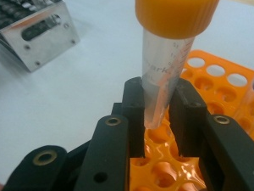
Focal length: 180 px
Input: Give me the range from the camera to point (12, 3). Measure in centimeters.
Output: 31.2 centimeters
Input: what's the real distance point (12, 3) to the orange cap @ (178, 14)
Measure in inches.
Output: 13.9 inches
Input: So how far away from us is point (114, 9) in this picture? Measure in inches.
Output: 16.0 inches
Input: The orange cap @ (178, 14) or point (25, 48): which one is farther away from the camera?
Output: point (25, 48)
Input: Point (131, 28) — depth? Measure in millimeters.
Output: 345 millimeters
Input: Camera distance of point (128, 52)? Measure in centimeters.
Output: 29.8 centimeters
